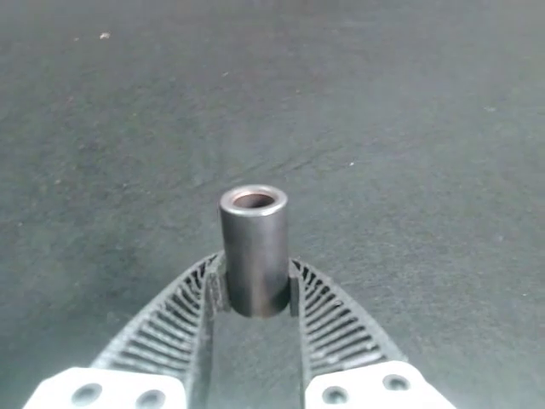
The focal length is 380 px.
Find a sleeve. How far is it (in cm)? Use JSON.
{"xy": [253, 239], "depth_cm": 10.9}
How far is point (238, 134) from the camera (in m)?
0.23
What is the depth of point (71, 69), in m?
0.24
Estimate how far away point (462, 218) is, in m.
0.23
